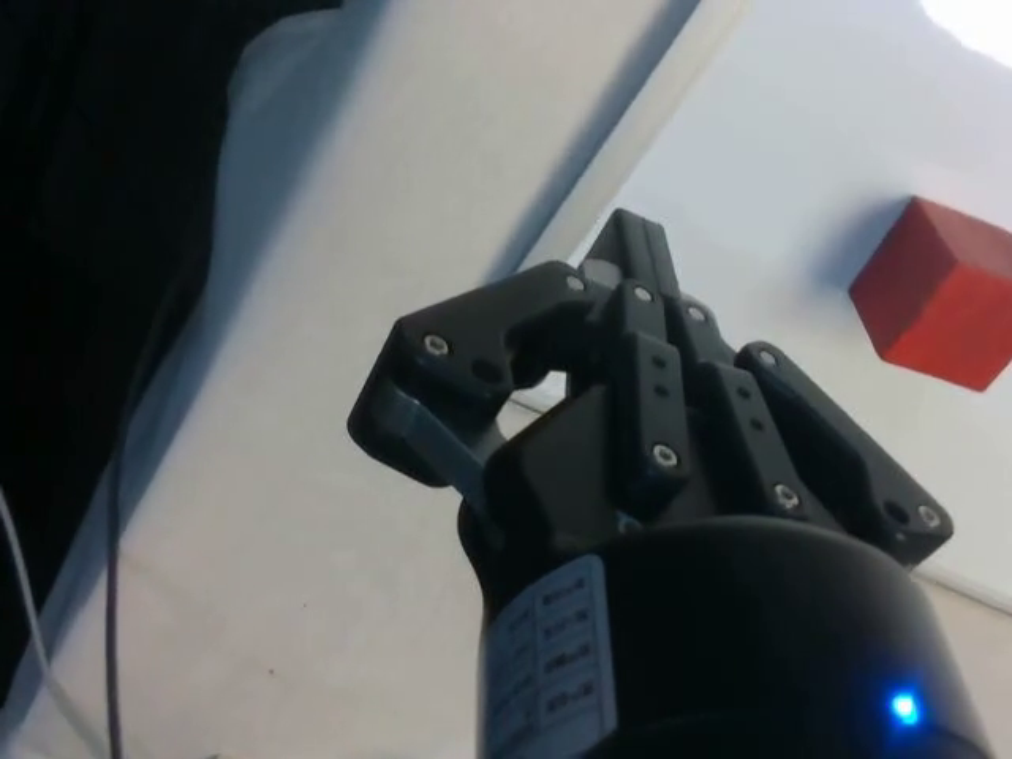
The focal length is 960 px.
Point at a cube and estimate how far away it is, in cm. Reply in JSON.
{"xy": [941, 294], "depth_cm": 35.5}
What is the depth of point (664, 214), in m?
0.393
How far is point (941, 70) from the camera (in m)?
0.353
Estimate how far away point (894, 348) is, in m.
0.373
